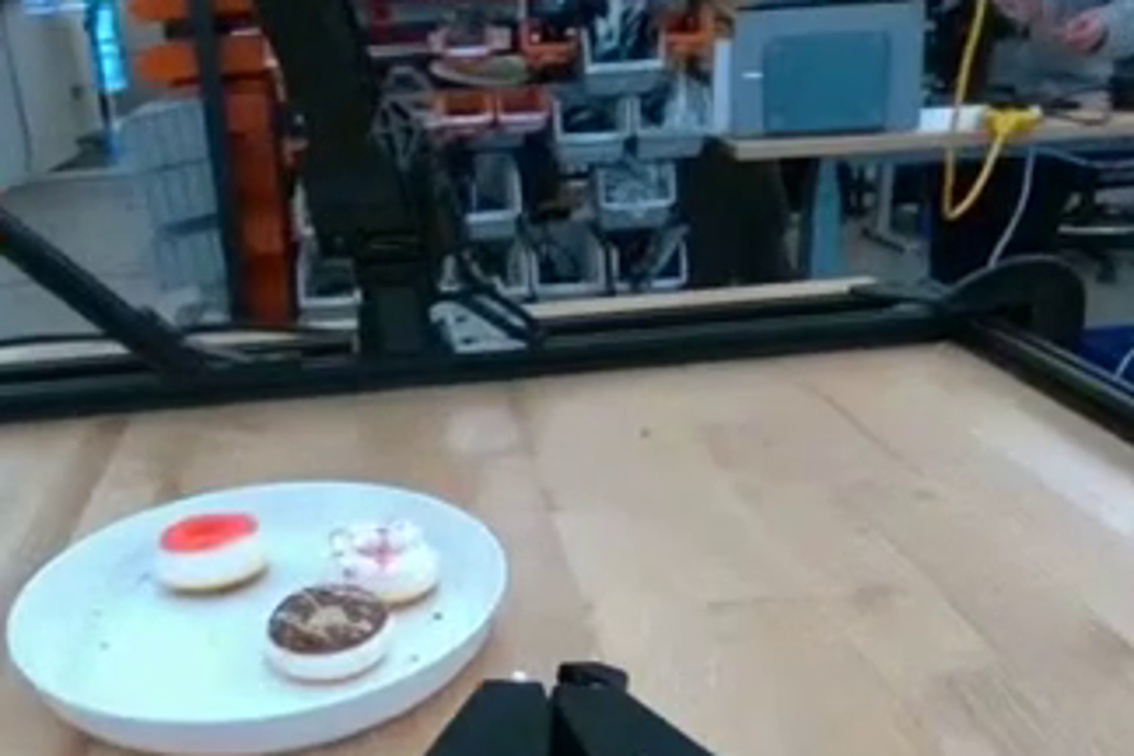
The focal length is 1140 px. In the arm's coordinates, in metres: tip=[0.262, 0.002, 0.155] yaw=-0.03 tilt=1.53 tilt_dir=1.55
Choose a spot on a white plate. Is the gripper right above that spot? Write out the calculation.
White plate: pixel (141, 663)
Spot straight below the gripper: below the image
Offset right in the image ≈ -0.139 m
Offset up in the image ≈ 0.291 m
Image right, in the arm's axes = (cos(yaw), sin(yaw)) = (cos(-0.03), sin(-0.03)) = (1.000, -0.030)
Image up, in the arm's axes = (-sin(yaw), cos(yaw)) = (0.030, 1.000)
Move = offset right × image right + offset up × image up = -0.139 × (1.000, -0.030) + 0.291 × (0.030, 1.000) = (-0.130, 0.295) m
Target = tip + move = (0.262, 0.002) + (-0.130, 0.295) = (0.132, 0.297) m
Distance to move = √((-0.130)² + 0.295²) = 0.322 m
Lined up (within 0.02 m)? 0.322 ≥ 0.02, so no
